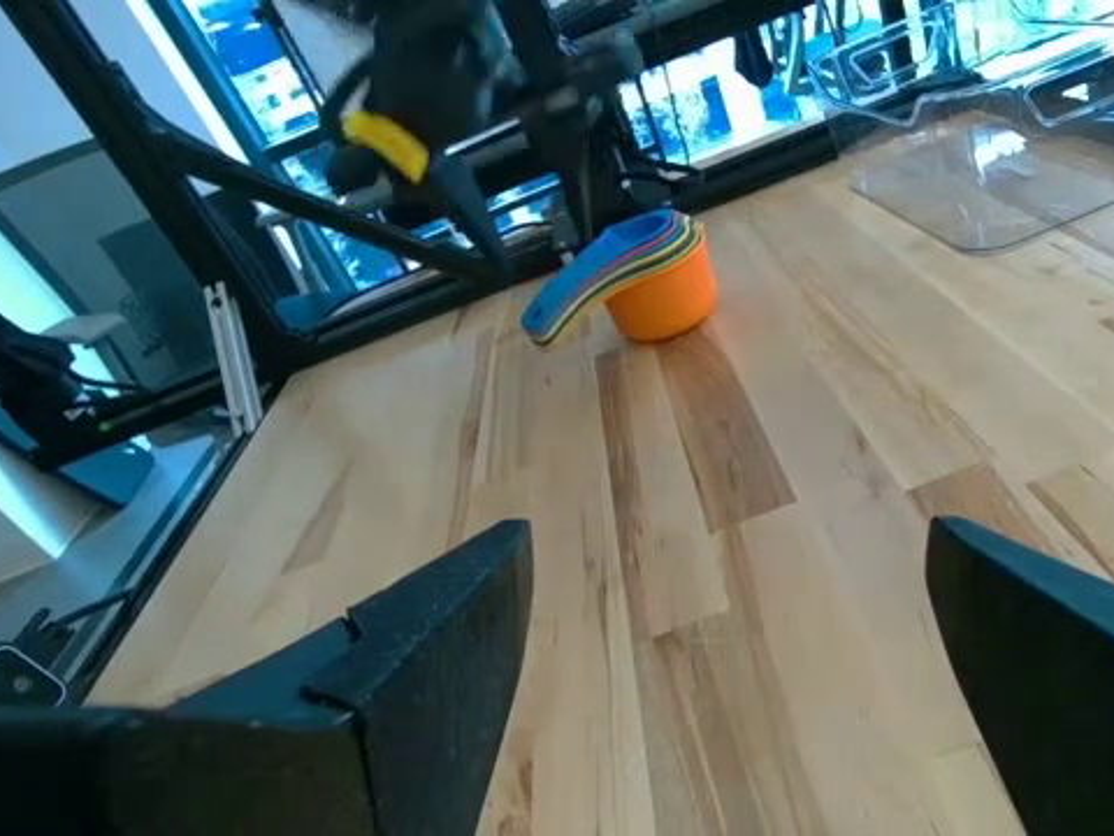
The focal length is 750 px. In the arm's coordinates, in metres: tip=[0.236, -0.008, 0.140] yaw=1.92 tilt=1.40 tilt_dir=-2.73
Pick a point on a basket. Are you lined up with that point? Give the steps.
Basket: at (1024, 140)
Going straight down, the gripper lands: below the image
Offset right in the image ~ 0.189 m
Offset up in the image ~ 0.396 m
Image right, in the arm's axes = (cos(yaw), sin(yaw)) = (cos(1.92), sin(1.92)) = (-0.342, 0.940)
Image up, in the arm's axes = (-sin(yaw), cos(yaw)) = (-0.940, -0.342)
Move = offset right * image right + offset up * image up = 0.189 * (-0.342, 0.940) + 0.396 * (-0.940, -0.342) = (-0.437, 0.042) m
Target = tip + move = (0.236, -0.008) + (-0.437, 0.042) = (-0.201, 0.034) m
Distance to move = sqrt((-0.437)**2 + 0.042**2) = 0.439 m
Lined up (within 0.02 m)? 0.439 >= 0.02, so no
